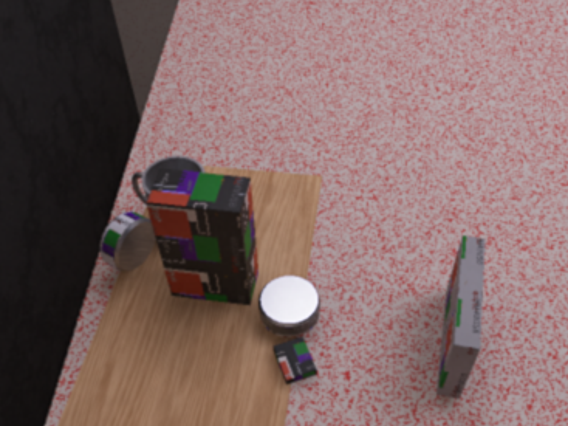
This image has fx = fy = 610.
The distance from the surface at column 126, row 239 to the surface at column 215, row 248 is 15.5 cm.
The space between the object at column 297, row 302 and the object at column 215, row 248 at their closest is 1.5 cm.
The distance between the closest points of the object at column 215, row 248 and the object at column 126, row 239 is 4.9 cm.
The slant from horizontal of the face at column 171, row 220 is 90 deg.
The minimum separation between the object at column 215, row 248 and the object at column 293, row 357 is 8.2 cm.
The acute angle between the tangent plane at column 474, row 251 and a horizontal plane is 0 deg.
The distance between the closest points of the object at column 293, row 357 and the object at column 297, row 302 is 0.8 cm.
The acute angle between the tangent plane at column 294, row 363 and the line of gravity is 90 deg.
